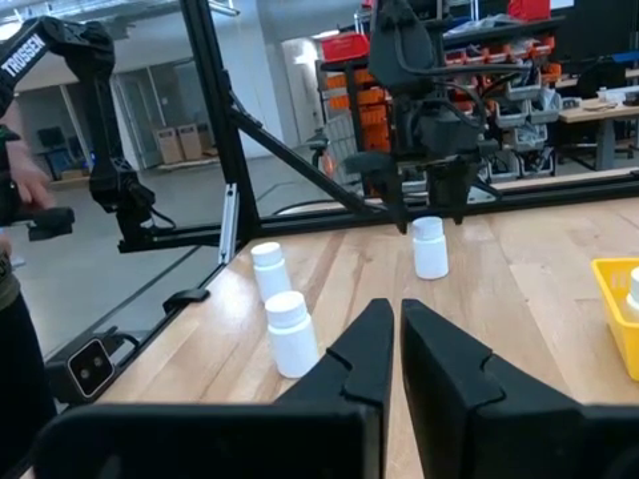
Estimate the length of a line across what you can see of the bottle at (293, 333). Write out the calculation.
True span ≈ 3.9 cm
Endpoints: (271, 339), (313, 329)
Span in the image = √((313 - 271)² + (339 - 329)²) = 43 px
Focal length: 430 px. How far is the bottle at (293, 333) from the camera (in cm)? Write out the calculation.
Depth = focal length × true span / span in the image = 430 × 3.9 / 43 = 39.0 cm
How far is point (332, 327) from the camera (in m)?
0.468
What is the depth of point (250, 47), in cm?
457.2
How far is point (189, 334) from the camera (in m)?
0.507
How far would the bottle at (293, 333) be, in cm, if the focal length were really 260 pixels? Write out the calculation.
Depth = focal length × true span / span in the image = 260 × 3.9 / 43 = 23.6 cm
